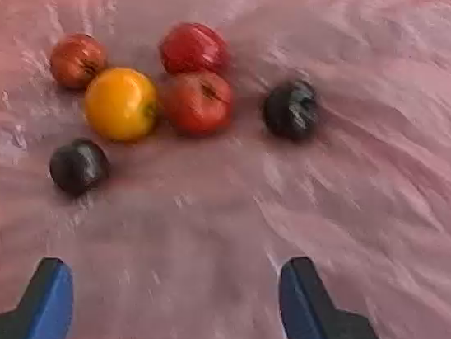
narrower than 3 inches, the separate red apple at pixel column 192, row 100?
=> Yes
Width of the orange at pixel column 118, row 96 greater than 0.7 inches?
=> Yes
